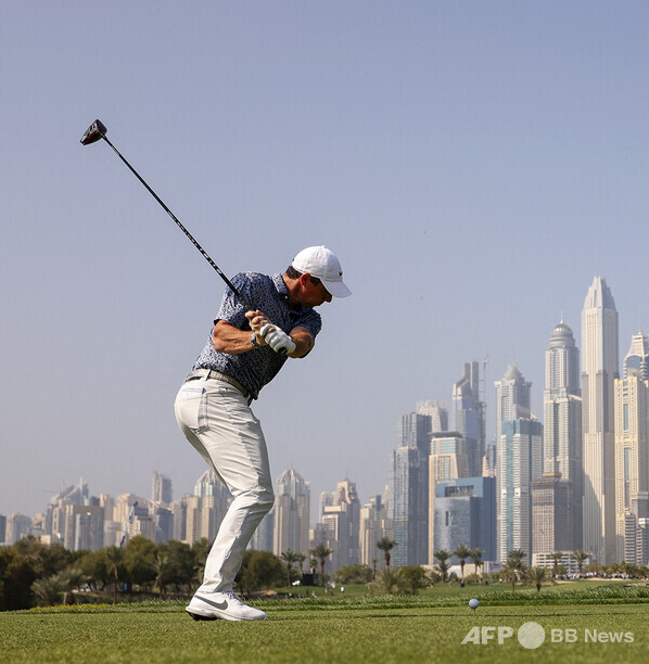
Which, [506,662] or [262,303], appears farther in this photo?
[262,303]

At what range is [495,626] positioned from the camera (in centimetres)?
561

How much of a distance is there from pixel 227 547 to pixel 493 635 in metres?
2.40

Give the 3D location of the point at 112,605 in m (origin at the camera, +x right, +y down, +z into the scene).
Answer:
(-2.71, 3.50, 13.05)

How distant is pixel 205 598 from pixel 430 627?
1.72 meters

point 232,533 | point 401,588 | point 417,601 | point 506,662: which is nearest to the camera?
point 506,662

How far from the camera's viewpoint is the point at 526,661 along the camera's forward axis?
3.99 metres

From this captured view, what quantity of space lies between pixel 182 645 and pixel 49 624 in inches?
101

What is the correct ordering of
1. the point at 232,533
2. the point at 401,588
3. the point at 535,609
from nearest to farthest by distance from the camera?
the point at 232,533 < the point at 535,609 < the point at 401,588

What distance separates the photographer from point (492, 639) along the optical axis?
4840mm

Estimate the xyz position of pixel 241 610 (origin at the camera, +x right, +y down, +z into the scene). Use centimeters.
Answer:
(-55, 185, 677)

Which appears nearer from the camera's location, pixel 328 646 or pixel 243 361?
pixel 328 646

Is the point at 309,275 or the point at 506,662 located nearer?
the point at 506,662

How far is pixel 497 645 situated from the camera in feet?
15.1

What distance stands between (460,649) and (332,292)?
359 centimetres

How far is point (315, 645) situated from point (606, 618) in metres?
2.66

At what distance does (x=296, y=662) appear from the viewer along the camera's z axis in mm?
4027

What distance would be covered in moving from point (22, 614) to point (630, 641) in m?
6.69

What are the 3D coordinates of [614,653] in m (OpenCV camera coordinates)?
(1.21, 1.34, 4.24)

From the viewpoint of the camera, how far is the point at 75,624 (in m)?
7.07

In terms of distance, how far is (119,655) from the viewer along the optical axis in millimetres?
4445

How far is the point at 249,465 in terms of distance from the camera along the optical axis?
708cm

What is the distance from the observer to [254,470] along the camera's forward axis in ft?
23.2
